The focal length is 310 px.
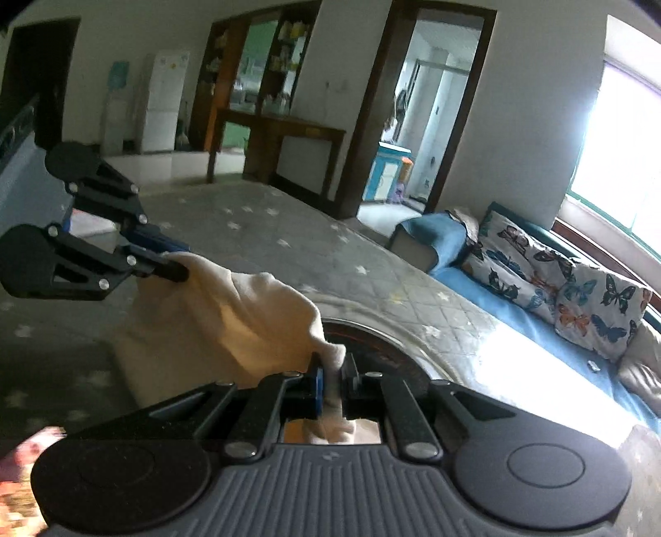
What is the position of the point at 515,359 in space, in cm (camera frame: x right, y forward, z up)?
(28.2, 40.4, -11.0)

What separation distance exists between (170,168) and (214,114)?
117.1 centimetres

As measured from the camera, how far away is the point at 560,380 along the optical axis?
1.256 feet

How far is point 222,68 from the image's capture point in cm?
312.5

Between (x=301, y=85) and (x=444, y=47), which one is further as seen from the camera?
(x=444, y=47)

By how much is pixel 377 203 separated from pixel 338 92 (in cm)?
146.3

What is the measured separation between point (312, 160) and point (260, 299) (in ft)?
8.313

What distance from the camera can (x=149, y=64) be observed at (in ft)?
8.416

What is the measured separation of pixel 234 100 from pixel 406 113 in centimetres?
248.7

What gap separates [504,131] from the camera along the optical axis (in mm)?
1504

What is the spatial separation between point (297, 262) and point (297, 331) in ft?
1.042

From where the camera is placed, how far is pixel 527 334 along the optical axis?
3.708 ft

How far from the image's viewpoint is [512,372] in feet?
1.236

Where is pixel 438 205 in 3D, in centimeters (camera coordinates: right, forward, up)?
(71.2, 192.3, 54.7)

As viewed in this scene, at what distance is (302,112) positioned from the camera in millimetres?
2443

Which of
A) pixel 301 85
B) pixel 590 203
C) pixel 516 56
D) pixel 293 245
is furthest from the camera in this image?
pixel 301 85

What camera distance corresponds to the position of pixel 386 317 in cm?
41.7

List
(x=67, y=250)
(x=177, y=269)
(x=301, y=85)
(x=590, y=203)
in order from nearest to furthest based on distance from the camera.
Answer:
(x=67, y=250) < (x=177, y=269) < (x=590, y=203) < (x=301, y=85)

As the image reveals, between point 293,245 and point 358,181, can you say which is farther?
point 358,181

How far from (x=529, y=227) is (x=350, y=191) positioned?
144.6cm

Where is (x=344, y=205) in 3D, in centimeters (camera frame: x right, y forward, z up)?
(10.7, 250.8, 68.2)

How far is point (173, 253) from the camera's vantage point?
0.706ft

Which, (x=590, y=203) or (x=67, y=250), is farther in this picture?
(x=590, y=203)
